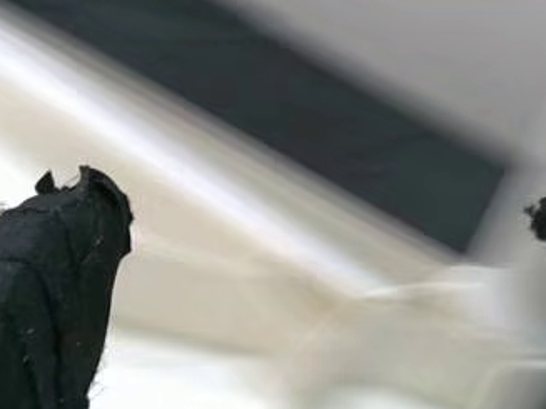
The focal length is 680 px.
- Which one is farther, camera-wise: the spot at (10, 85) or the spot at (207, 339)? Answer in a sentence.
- The spot at (10, 85) lies farther out.
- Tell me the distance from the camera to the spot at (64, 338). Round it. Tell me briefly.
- Roughly 8 centimeters from the viewpoint.
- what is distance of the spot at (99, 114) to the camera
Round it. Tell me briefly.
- About 30 centimeters.
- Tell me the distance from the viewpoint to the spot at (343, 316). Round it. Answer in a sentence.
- It's 24 centimeters away.
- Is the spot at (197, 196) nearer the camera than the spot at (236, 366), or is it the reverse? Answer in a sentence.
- That would be the spot at (236, 366).
